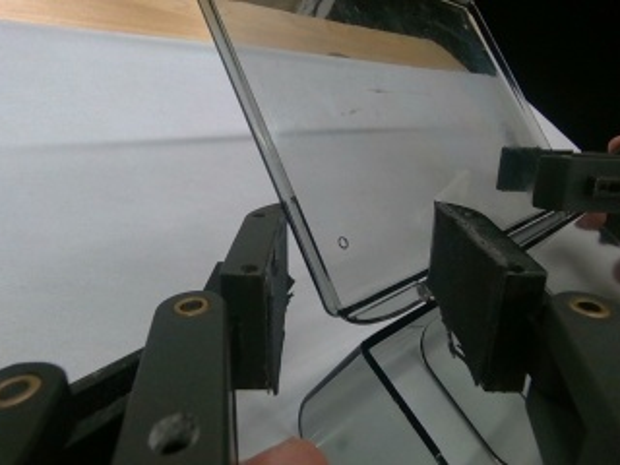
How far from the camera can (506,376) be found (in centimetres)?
6.7

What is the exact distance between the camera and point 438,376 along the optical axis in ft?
0.503

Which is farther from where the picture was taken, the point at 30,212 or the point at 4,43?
the point at 4,43

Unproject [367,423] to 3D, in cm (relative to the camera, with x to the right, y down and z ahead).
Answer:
(1.3, 4.2, 9.2)

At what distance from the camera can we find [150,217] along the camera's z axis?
0.471 ft

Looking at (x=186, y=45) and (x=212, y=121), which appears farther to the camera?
(x=186, y=45)

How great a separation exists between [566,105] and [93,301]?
3.299 feet

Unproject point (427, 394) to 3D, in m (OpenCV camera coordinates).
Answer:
(0.041, 0.057, 0.147)

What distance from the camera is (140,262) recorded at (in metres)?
0.131

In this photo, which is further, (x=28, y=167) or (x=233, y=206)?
(x=233, y=206)

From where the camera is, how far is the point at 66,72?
171 millimetres

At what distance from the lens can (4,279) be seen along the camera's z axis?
0.110 m

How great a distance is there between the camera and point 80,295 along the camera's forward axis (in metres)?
0.116

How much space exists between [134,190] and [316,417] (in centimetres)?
9.8

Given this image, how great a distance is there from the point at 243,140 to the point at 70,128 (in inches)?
2.75

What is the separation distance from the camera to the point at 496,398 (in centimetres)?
16.0

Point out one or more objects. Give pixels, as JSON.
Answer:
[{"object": "lid", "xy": [392, 146]}]

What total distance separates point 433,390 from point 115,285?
111mm
